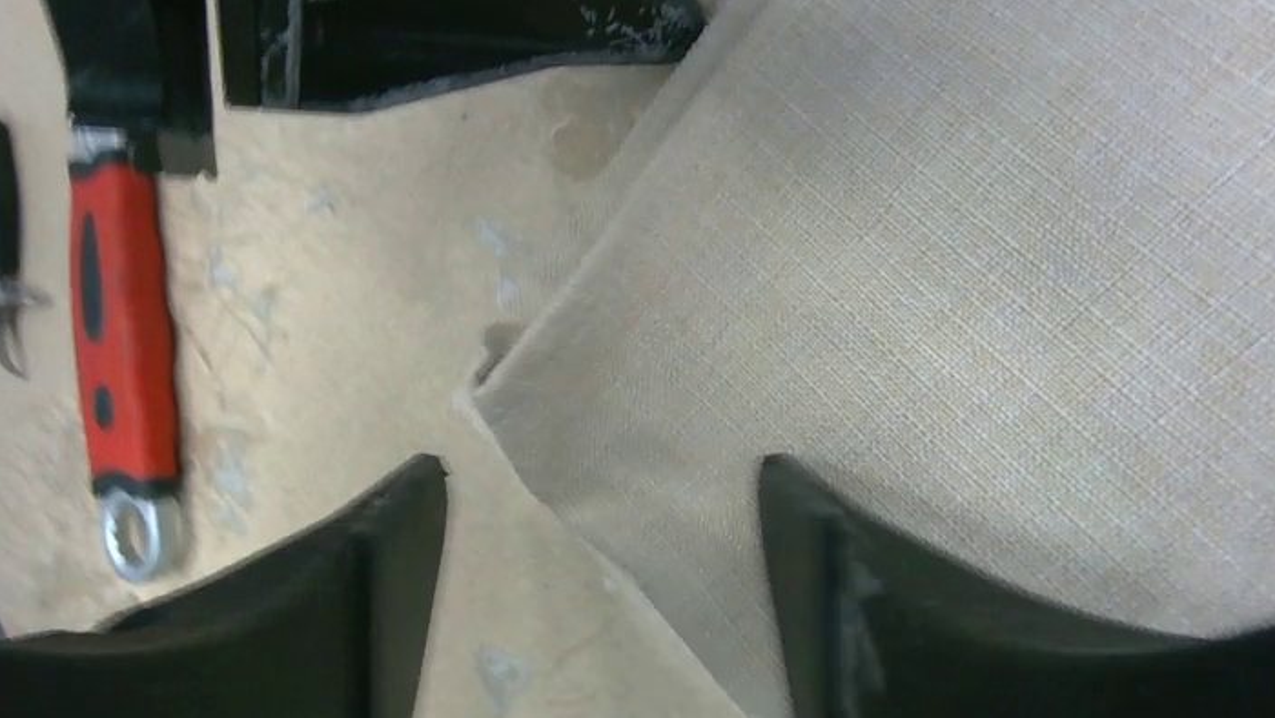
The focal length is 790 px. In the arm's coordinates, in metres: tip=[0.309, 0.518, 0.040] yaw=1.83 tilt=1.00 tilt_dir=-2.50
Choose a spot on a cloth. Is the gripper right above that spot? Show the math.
Cloth: pixel (973, 270)
Where the gripper would land: (652, 460)
Error right in the picture: about 0.062 m
Error up in the picture: about 0.036 m
Picture right, in the arm's axes = (cos(yaw), sin(yaw)) = (cos(1.83), sin(1.83)) = (-0.256, 0.967)
Picture up, in the arm's axes = (-sin(yaw), cos(yaw)) = (-0.967, -0.256)
Move = error right * picture right + error up * picture up = 0.062 * (-0.256, 0.967) + 0.036 * (-0.967, -0.256) = (-0.051, 0.051) m
Target = tip + move = (0.309, 0.518) + (-0.051, 0.051) = (0.258, 0.569) m
Length of the move = sqrt((-0.051)^2 + 0.051^2) = 0.072 m
Lined up (within 0.02 m)? 0.072 >= 0.02, so no
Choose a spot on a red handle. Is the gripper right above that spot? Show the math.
Red handle: pixel (126, 356)
Where the gripper would land: (652, 460)
Error right in the picture: about -0.171 m
Error up in the picture: about 0.026 m
Picture right, in the arm's axes = (cos(yaw), sin(yaw)) = (cos(1.83), sin(1.83)) = (-0.256, 0.967)
Picture up, in the arm's axes = (-sin(yaw), cos(yaw)) = (-0.967, -0.256)
Move = error right * picture right + error up * picture up = -0.171 * (-0.256, 0.967) + 0.026 * (-0.967, -0.256) = (0.019, -0.172) m
Target = tip + move = (0.309, 0.518) + (0.019, -0.172) = (0.328, 0.346) m
Length of the move = sqrt(0.019^2 + (-0.172)^2) = 0.173 m
Lined up (within 0.02 m)? 0.173 >= 0.02, so no
